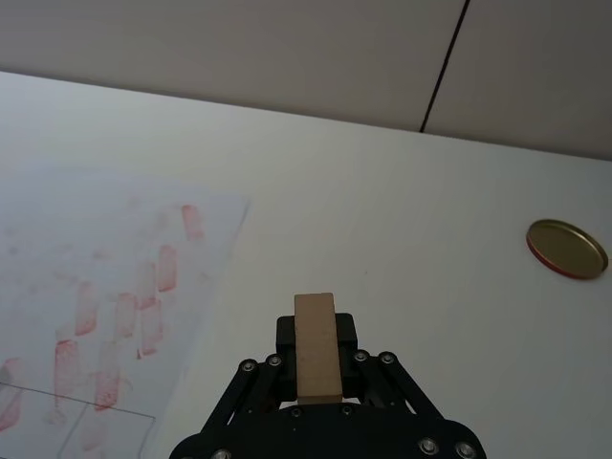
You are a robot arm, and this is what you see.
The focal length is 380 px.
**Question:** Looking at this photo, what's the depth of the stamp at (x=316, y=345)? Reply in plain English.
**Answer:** Looks like 15.2 centimeters.

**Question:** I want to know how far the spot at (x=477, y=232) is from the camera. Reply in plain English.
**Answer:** Approximately 34.1 centimeters.

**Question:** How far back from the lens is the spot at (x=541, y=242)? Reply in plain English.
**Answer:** Around 33.5 centimeters.

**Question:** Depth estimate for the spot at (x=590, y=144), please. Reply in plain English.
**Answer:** Roughly 42.9 centimeters.

